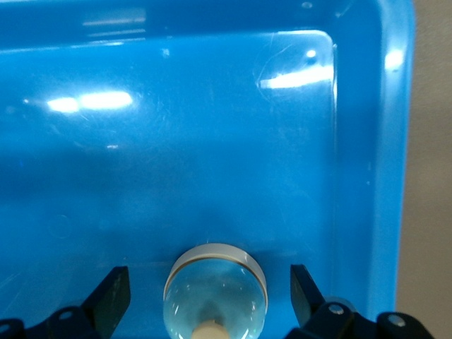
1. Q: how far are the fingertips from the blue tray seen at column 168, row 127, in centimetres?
8.8
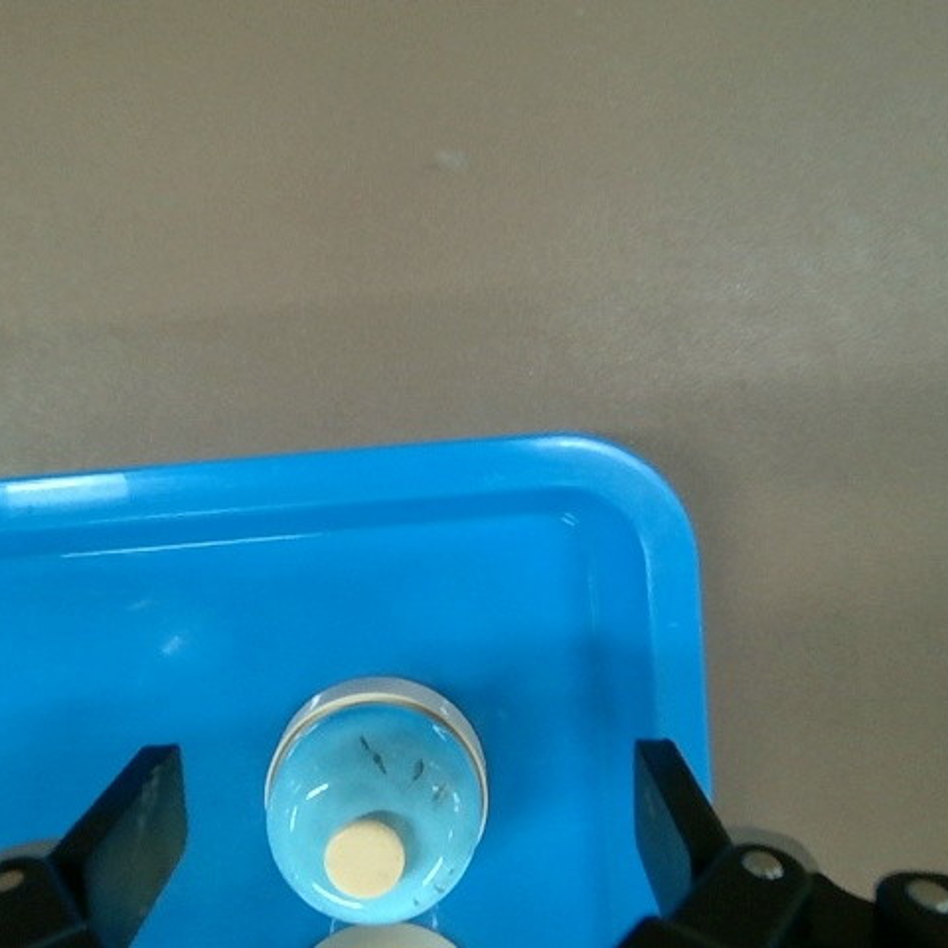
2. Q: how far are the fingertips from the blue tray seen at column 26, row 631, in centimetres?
13.3
